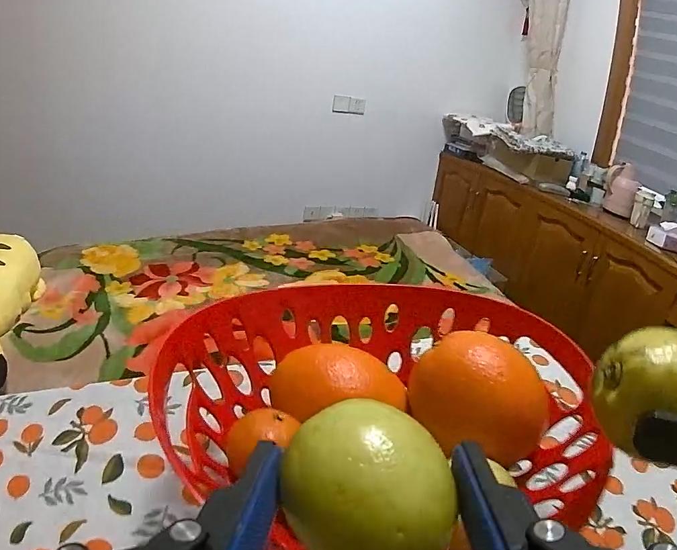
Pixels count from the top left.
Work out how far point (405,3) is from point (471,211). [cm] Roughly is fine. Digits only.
121
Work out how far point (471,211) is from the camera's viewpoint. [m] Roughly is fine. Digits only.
2.08
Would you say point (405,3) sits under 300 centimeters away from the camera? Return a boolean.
true
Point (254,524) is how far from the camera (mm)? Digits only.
80
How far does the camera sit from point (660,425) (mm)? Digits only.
102
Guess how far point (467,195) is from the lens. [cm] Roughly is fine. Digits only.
211
